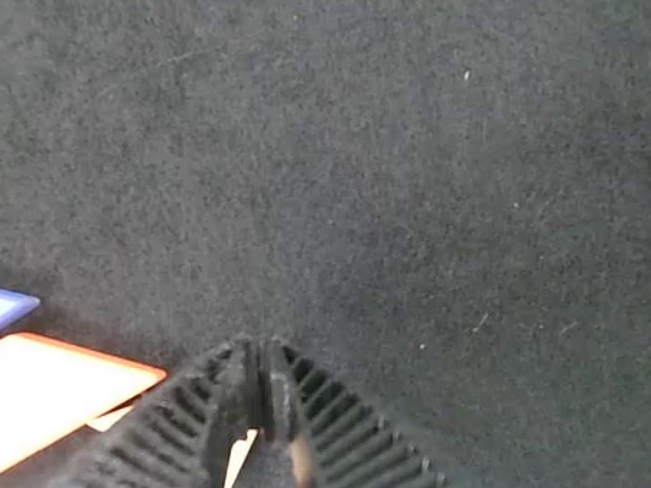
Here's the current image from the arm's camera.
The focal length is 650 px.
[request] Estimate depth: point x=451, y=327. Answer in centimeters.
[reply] 15.0 cm.
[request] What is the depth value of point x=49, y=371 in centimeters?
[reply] 14.3 cm.
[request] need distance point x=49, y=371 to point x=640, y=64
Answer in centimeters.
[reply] 14.9 cm.
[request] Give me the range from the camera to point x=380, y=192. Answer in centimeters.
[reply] 15.2 cm.
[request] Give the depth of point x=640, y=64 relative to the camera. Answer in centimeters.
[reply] 15.2 cm.
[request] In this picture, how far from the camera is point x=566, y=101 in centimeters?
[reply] 15.2 cm.
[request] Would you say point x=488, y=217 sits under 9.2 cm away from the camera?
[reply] No.
